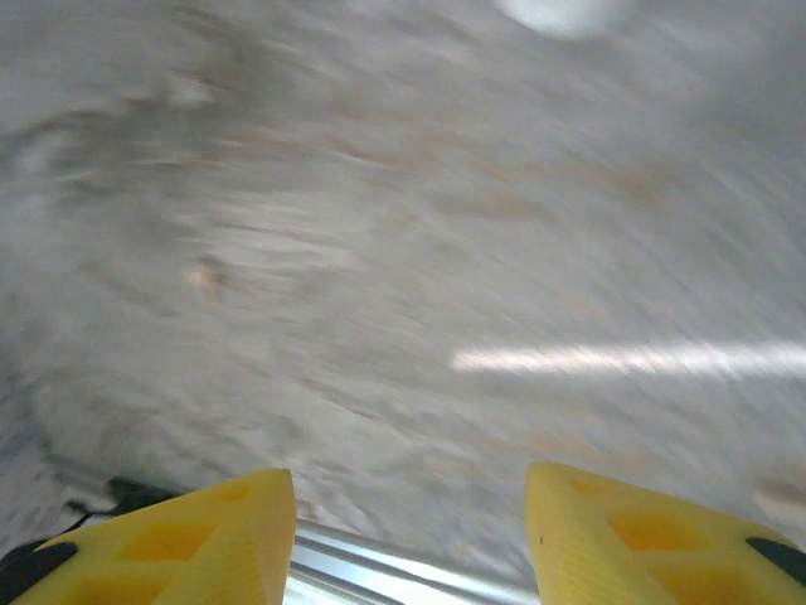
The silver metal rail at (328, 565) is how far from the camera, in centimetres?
36.2
